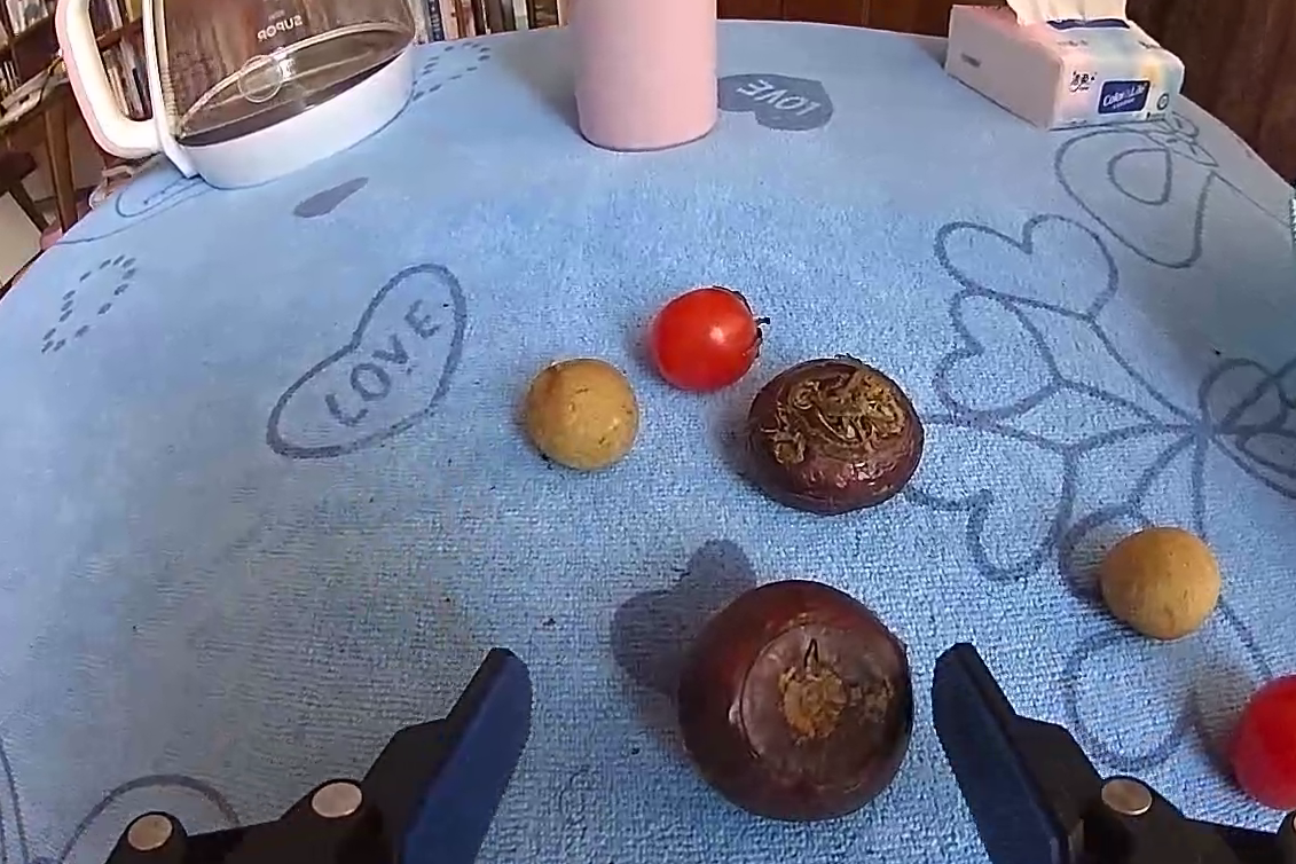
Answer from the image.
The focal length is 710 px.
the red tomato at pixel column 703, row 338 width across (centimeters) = 3
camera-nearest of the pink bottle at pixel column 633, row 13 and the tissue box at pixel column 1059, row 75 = pink bottle
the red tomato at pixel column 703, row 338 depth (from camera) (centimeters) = 17
